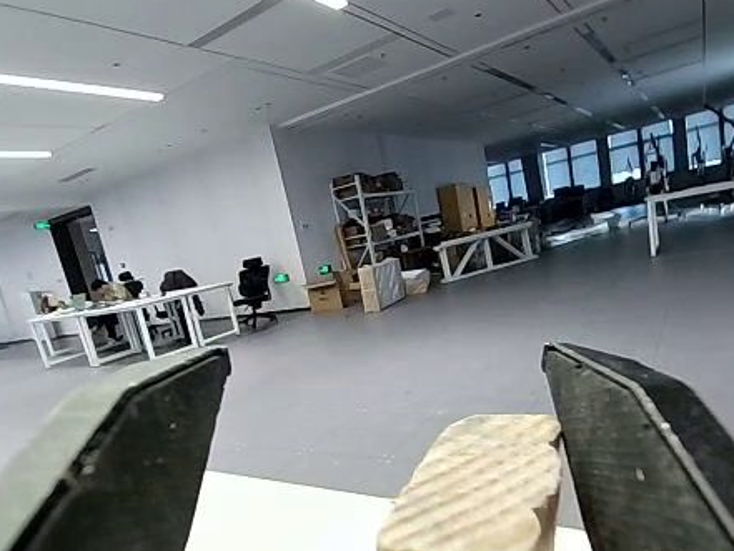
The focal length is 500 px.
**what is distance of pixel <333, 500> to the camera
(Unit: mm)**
515 millimetres

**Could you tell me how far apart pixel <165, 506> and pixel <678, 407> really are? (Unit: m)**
0.072 metres

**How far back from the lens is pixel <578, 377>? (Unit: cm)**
8.7 centimetres

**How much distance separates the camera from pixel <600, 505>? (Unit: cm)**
7.7 centimetres

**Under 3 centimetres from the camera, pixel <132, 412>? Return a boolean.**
false

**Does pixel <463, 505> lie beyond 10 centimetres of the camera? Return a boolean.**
false

